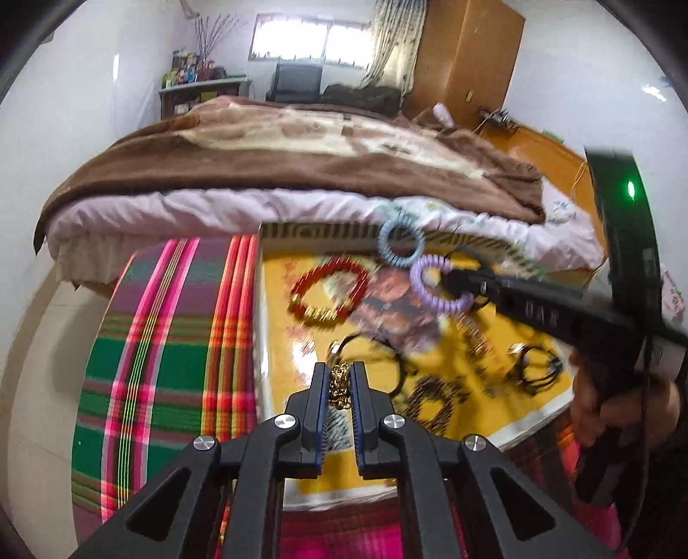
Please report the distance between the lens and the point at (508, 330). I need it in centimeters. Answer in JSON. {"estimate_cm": 23.3}
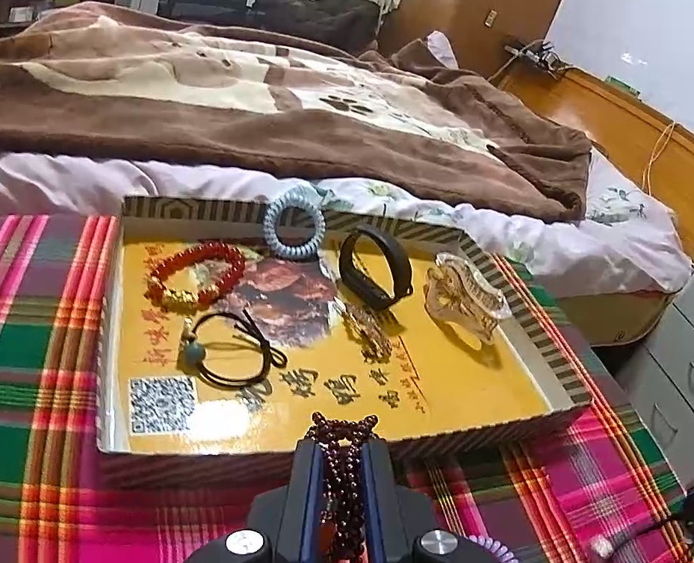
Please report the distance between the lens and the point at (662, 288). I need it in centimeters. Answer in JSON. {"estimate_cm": 95.2}
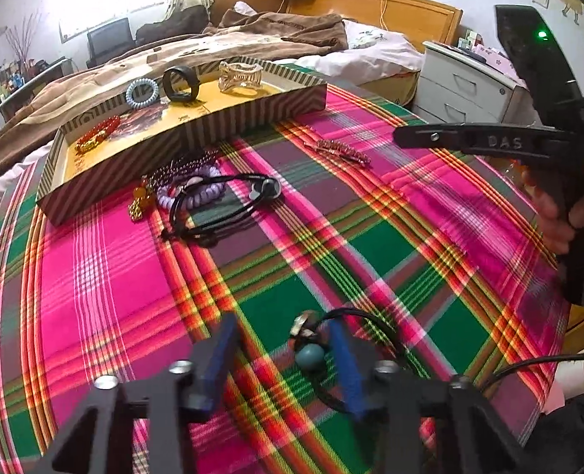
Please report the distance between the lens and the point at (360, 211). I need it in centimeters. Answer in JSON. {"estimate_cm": 17.7}
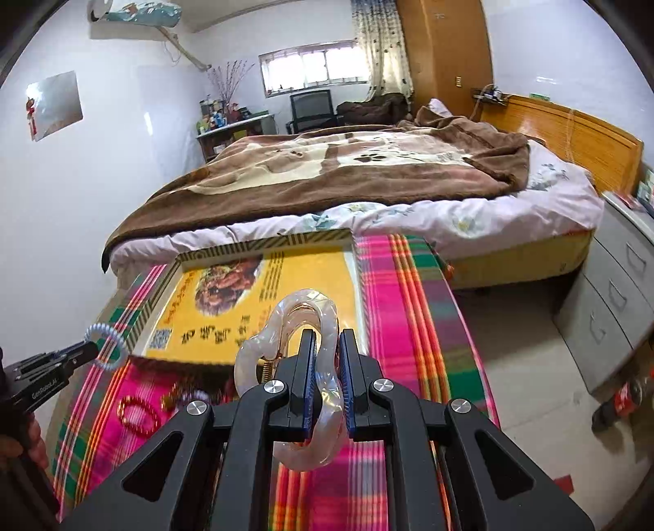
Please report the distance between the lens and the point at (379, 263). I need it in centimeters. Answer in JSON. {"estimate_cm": 36.7}
